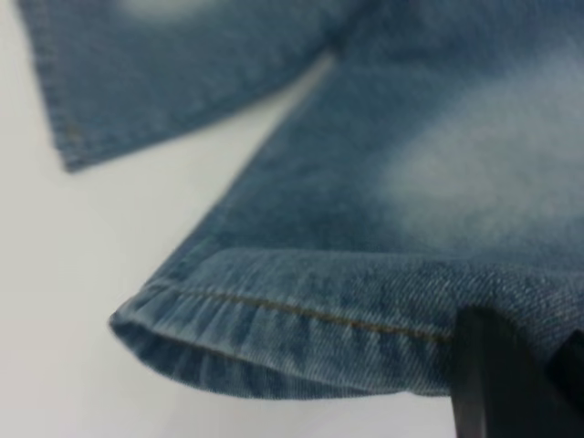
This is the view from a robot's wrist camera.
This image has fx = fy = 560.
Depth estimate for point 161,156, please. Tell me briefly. 14.1 inches or so.
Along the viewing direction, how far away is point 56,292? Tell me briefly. 14.3 inches from the camera.
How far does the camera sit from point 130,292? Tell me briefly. That's 13.6 inches.
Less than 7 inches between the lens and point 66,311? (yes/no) no
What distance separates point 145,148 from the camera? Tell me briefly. 14.2 inches from the camera.
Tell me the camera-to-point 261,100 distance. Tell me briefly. It's 13.4 inches away.
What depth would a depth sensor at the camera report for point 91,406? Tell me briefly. About 13.3 inches from the camera.
